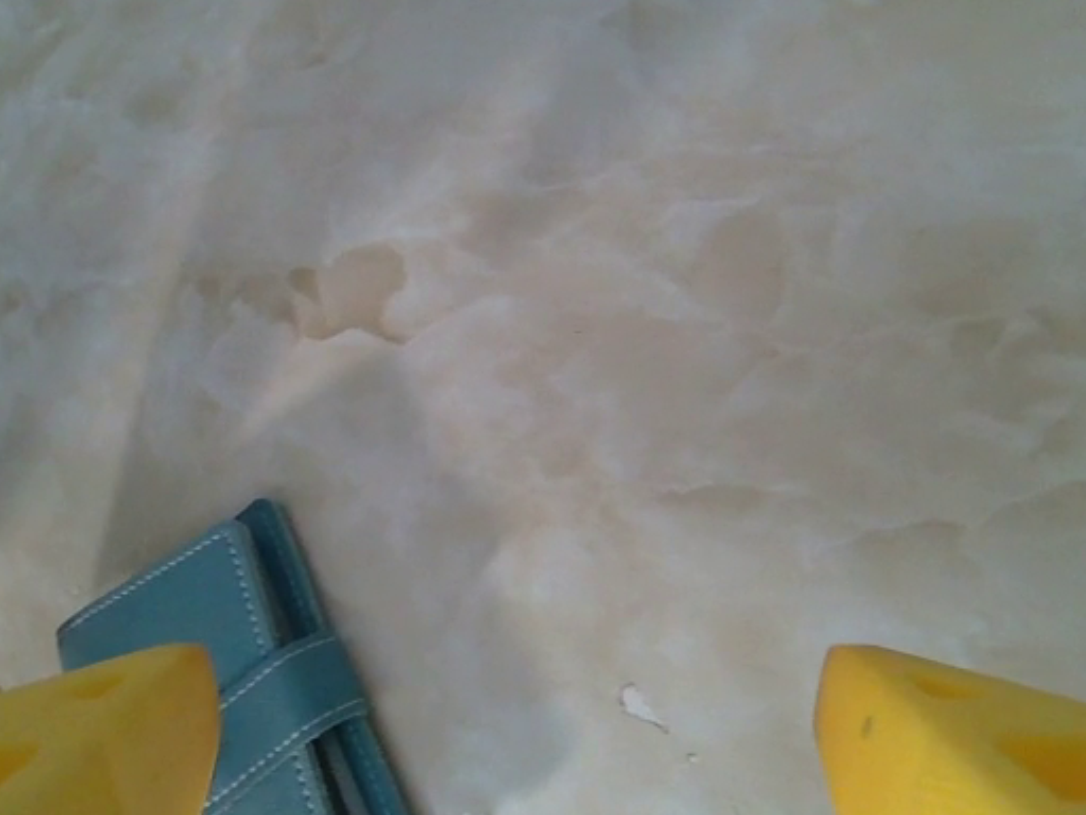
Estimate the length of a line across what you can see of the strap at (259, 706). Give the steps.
Actual size ≈ 2.1 cm
Edge pixels: (241, 678), (290, 752)
Size in the image = √((290 - 241)² + (752 - 678)²) = 89 px
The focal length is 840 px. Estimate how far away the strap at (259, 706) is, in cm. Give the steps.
Distance from the camera = focal length × actual size / size in the image = 840 × 2.1 / 89 = 19.8 cm
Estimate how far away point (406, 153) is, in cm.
23.0
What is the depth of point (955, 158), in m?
0.169
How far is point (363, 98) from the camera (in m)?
0.241
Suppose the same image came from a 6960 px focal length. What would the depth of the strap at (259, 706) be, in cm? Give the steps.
Distance from the camera = focal length × actual size / size in the image = 6960 × 2.1 / 89 = 164.2 cm
